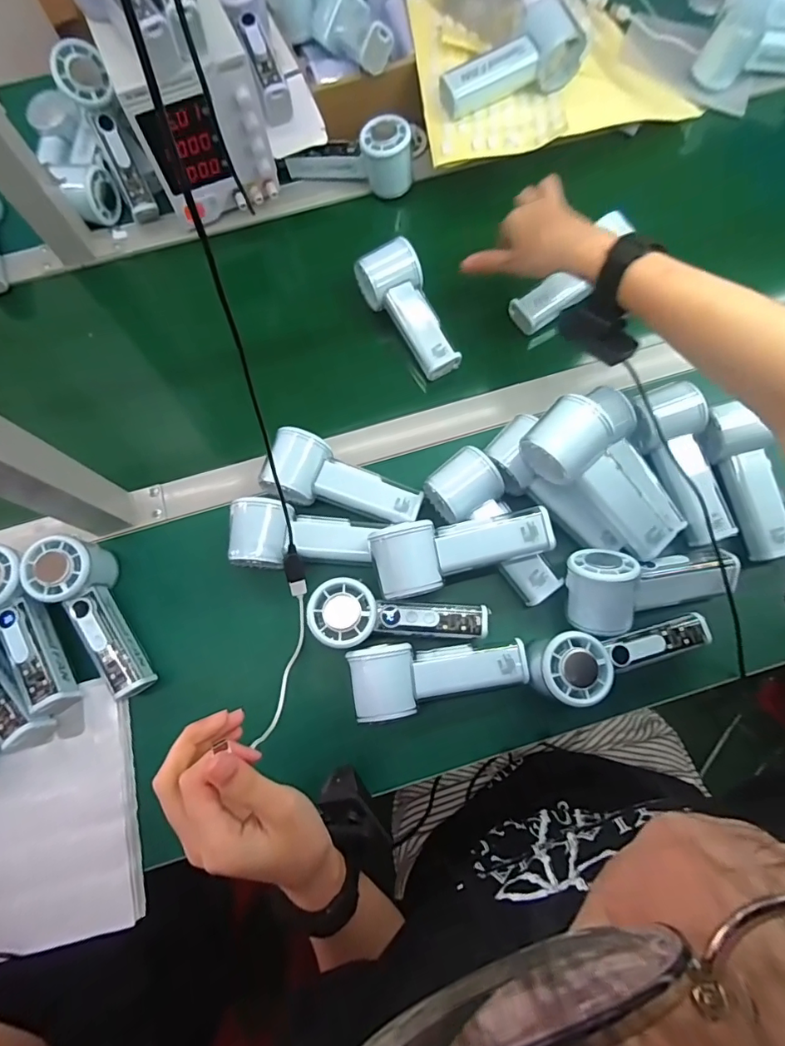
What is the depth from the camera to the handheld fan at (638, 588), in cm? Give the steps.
Edge pixels: (565, 580), (737, 584)
Physical size across the view ≈ 14.6 cm
Size in the image = √((737 − 565)² + (584 − 580)²) = 172 px
Focal length ≈ 490 px
Depth = focal length × physical size ÷ size in the image = 490 × 14.6 ÷ 172 = 41.6 cm
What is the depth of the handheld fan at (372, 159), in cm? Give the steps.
Edge pixels: (286, 160), (411, 160)
Physical size across the view ≈ 14.6 cm
Size in the image = 411 − 286 = 125 px
Depth = focal length × physical size ÷ size in the image = 490 × 14.6 ÷ 125 = 57.2 cm
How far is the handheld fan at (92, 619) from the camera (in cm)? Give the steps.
Edge pixels: (37, 540), (156, 681)
Physical size across the view ≈ 16.7 cm
Size in the image = √((156 − 37)² + (681 − 540)²) = 185 px
Depth = focal length × physical size ÷ size in the image = 490 × 16.7 ÷ 185 = 44.2 cm
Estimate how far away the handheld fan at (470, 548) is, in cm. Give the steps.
Edge pixels: (375, 569), (551, 523)
Physical size across the view ≈ 15.6 cm
Size in the image = √((551 − 375)² + (569 − 523)²) = 182 px
Depth = focal length × physical size ÷ size in the image = 490 × 15.6 ÷ 182 = 42.0 cm
